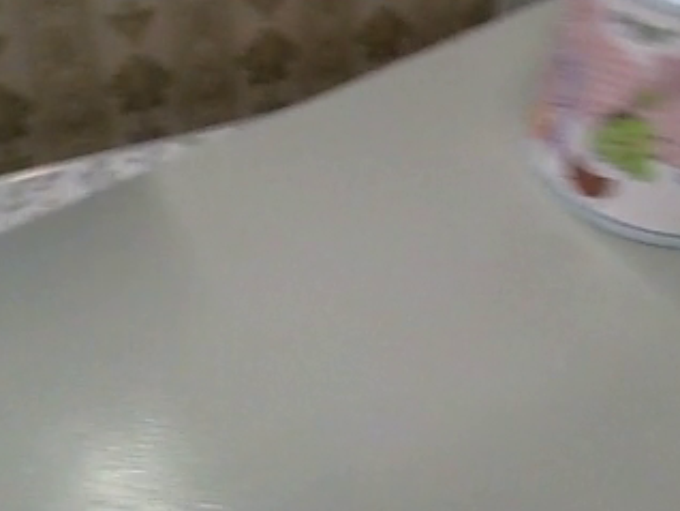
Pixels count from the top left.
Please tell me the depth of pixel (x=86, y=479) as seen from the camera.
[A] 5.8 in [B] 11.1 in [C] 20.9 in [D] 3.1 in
[A] 5.8 in
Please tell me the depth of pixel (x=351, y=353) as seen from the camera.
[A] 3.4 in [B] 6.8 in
[B] 6.8 in
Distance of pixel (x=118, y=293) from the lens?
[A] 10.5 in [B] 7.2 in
[B] 7.2 in
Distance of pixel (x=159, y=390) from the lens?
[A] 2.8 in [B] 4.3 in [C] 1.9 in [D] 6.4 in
[D] 6.4 in
